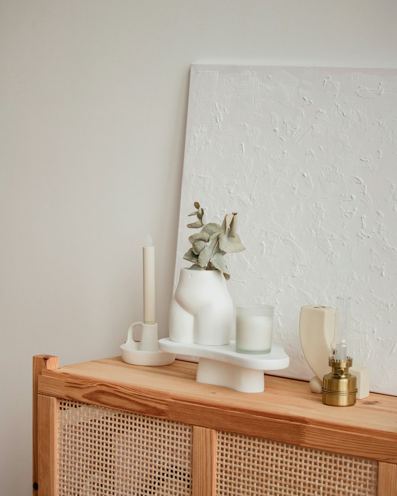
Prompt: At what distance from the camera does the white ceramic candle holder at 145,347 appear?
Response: about 154cm

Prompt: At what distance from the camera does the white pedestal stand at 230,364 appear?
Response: about 135cm

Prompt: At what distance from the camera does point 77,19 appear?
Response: about 177cm

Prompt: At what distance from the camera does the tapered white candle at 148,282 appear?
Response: about 156cm

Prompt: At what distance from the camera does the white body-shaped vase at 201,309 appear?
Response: about 139cm

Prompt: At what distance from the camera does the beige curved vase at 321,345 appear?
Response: about 136cm

